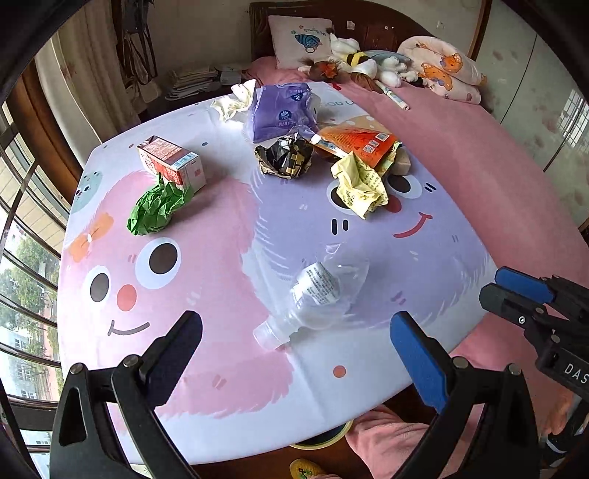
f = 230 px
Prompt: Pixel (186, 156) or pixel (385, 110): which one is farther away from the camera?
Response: Pixel (385, 110)

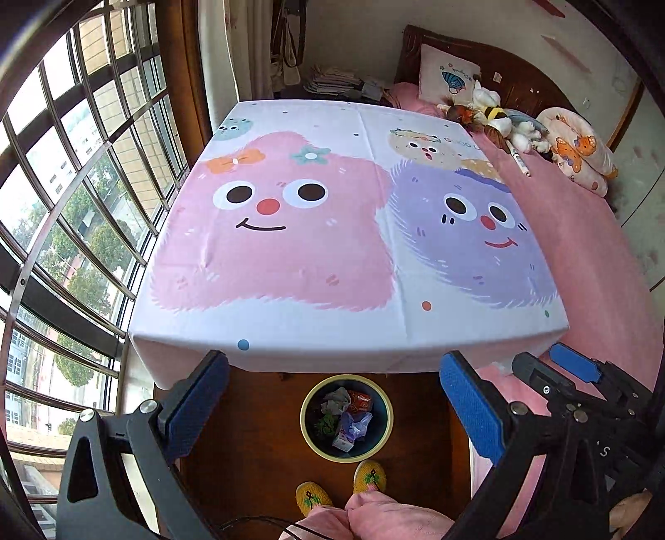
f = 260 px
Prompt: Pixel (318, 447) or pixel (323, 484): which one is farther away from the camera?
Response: Pixel (323, 484)

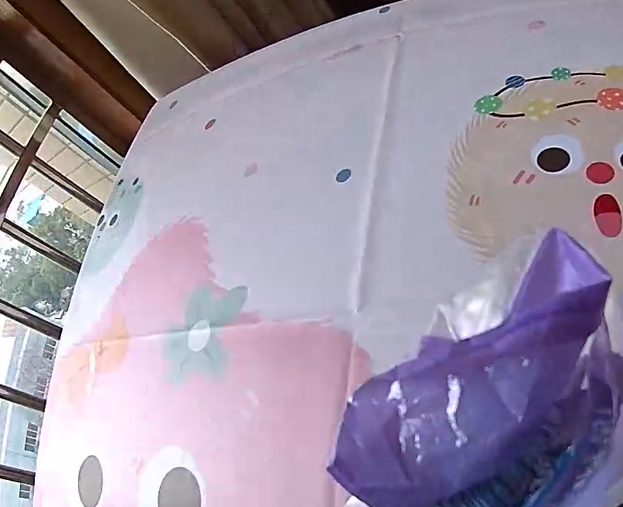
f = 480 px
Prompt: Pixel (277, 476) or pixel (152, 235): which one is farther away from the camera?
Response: Pixel (152, 235)

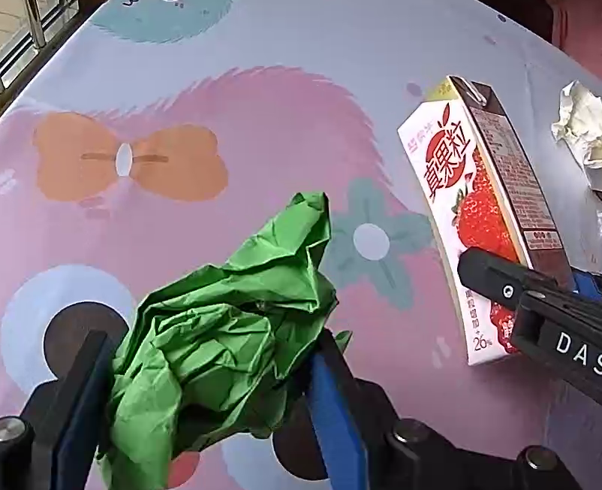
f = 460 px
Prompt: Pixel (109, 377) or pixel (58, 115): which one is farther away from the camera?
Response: Pixel (58, 115)

